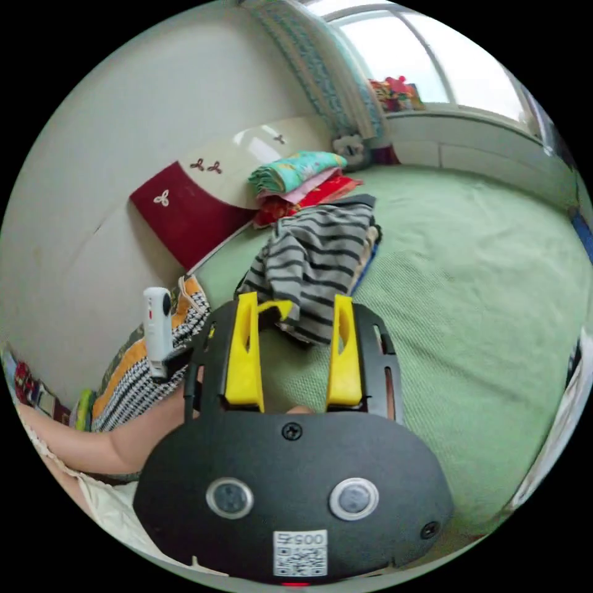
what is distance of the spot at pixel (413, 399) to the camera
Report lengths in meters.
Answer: 0.199
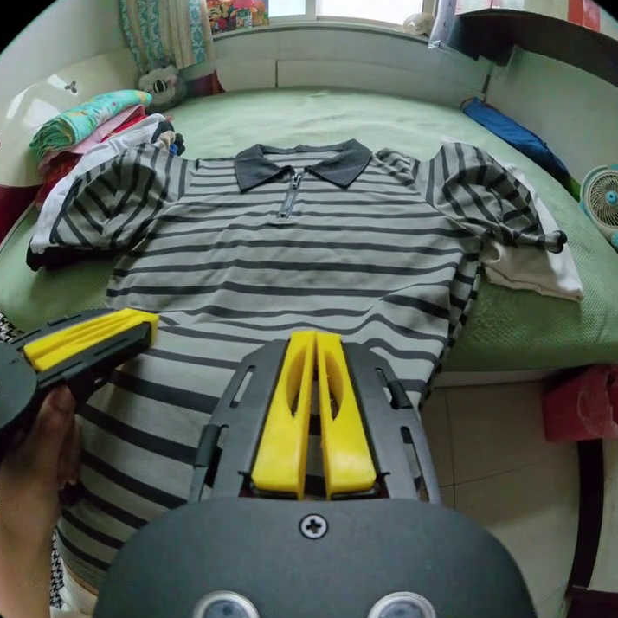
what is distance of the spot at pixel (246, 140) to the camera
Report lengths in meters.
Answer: 0.530
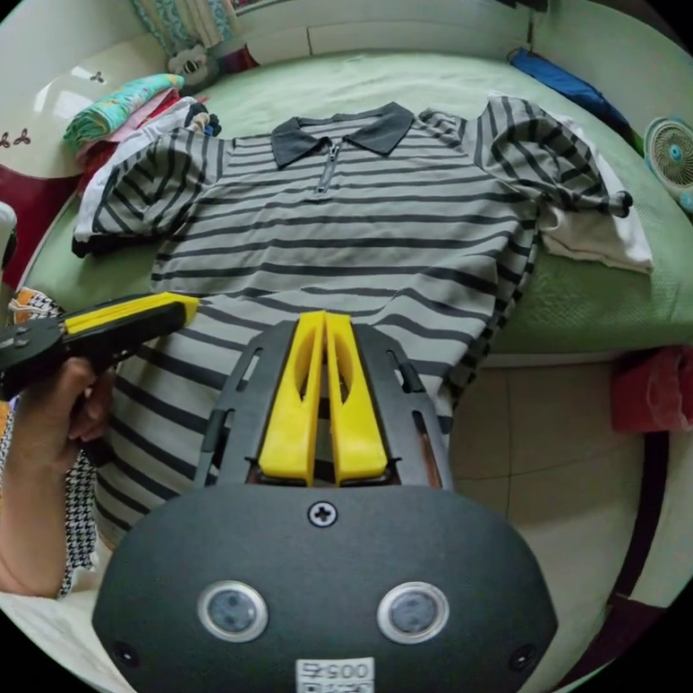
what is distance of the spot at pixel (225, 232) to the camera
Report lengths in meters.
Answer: 0.307
